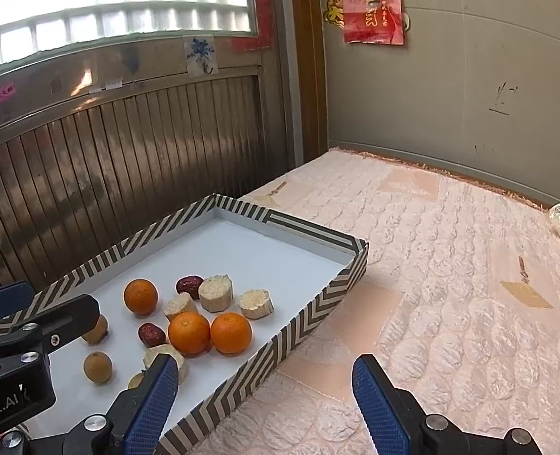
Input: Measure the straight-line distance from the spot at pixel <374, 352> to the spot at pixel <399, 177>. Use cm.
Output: 41 centimetres
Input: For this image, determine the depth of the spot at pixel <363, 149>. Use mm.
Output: 827 millimetres
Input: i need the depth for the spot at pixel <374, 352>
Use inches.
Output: 9 inches
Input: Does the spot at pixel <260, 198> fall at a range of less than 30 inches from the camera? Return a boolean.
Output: true
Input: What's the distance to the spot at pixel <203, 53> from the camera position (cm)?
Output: 51 centimetres
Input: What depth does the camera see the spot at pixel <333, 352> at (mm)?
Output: 222 millimetres
